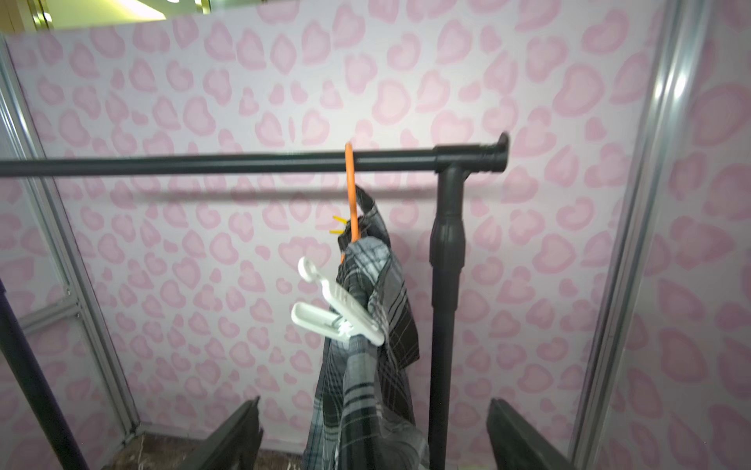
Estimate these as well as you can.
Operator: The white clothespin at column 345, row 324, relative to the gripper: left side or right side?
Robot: left
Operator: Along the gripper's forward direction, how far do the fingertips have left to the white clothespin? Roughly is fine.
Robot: 6 cm
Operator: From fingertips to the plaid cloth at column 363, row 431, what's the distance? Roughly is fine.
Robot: 3 cm
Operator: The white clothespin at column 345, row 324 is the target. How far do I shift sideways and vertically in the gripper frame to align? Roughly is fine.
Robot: left 2 cm, down 3 cm
